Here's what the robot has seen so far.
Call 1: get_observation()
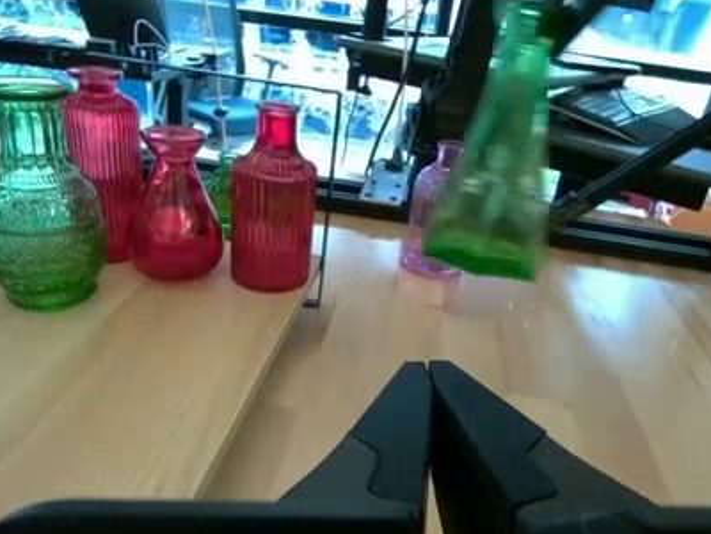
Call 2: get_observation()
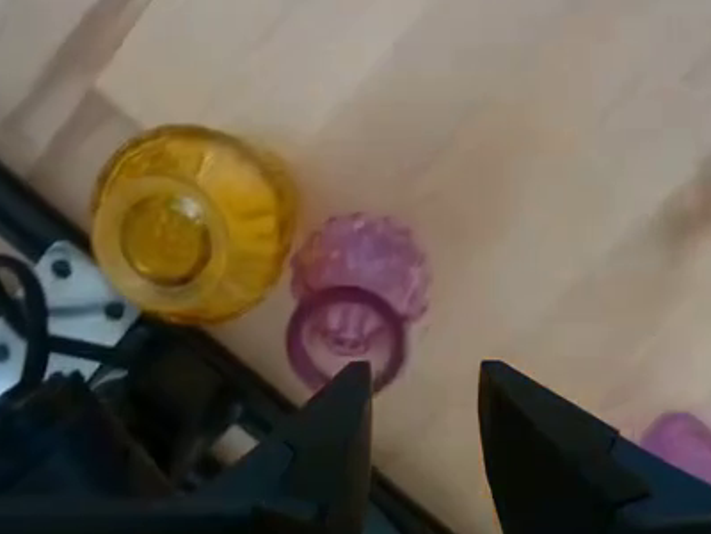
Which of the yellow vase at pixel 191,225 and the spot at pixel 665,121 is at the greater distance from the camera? the spot at pixel 665,121
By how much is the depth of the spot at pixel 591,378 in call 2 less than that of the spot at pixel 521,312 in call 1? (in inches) 9.0 inches
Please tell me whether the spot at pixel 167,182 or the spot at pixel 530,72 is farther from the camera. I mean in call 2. the spot at pixel 530,72
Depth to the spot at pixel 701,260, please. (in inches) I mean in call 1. approximately 26.1 inches
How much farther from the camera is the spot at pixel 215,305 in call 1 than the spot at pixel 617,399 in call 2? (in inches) 3.6 inches
